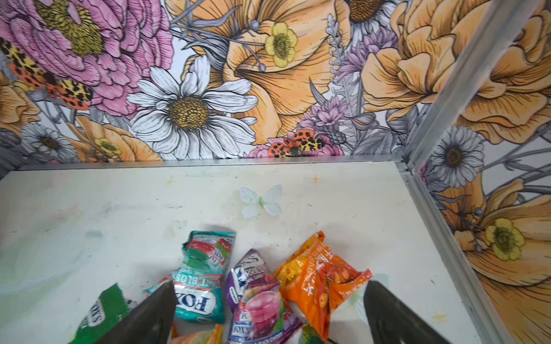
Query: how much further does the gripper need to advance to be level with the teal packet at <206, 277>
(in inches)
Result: 5.8 in
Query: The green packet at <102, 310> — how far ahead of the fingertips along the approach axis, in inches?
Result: 4.0 in
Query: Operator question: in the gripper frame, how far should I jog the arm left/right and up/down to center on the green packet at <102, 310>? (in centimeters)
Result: 22.6 cm to the left, 17.4 cm down
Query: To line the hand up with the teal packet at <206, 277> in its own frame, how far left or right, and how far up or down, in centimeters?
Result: 9.7 cm to the left, 17.2 cm down
